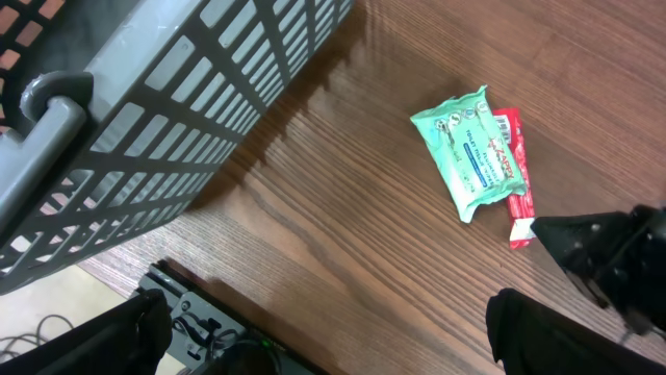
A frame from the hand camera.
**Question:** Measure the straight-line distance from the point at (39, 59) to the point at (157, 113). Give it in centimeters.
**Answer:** ~32.1 cm

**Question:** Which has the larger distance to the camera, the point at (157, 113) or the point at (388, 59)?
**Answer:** It's the point at (388, 59).

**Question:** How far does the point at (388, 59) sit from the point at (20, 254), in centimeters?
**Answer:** That's roughly 35.0 cm.

